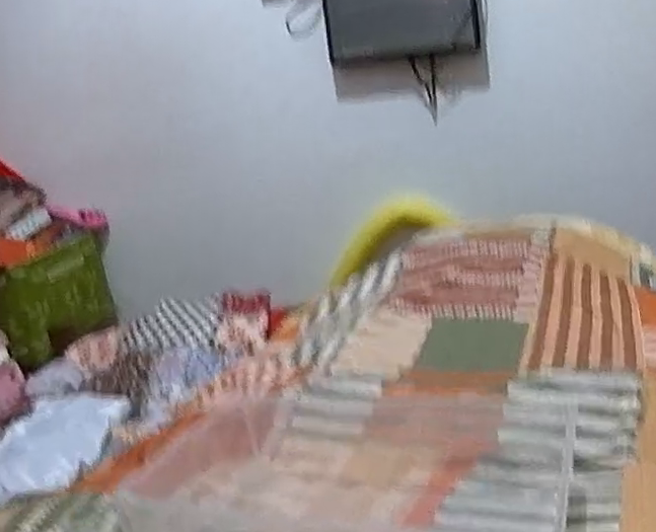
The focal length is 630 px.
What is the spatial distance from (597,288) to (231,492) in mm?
505

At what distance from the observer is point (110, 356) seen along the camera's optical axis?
1270 millimetres

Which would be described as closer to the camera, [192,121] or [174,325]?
[174,325]

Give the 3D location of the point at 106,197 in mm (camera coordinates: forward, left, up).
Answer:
(2003, 734, 251)

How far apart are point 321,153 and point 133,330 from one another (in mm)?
776

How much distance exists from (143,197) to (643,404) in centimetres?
174.8

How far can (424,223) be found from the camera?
5.771ft

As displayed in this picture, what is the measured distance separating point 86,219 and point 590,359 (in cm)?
179.0

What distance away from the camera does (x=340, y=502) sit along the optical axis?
1.438 feet

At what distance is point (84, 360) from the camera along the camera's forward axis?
1310 millimetres

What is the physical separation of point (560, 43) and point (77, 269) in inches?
60.56

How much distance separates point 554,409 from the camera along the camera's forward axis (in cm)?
50.4

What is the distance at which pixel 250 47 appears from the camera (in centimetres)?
175.2

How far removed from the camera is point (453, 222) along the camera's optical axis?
1.740 meters

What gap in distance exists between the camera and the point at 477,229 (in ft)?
2.951

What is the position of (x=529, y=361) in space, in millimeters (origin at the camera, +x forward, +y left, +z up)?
(597, -200, -92)

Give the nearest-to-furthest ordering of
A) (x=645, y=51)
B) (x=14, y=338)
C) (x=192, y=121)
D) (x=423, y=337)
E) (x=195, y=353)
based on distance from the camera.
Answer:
(x=423, y=337)
(x=195, y=353)
(x=645, y=51)
(x=14, y=338)
(x=192, y=121)

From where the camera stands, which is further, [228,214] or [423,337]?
[228,214]

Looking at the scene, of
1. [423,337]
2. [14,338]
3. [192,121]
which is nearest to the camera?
[423,337]

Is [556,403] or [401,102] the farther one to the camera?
[401,102]

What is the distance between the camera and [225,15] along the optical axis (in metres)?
1.742

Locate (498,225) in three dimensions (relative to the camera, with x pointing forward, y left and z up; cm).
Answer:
(90.5, -24.8, 6.4)

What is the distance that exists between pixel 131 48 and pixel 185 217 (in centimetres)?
58.1
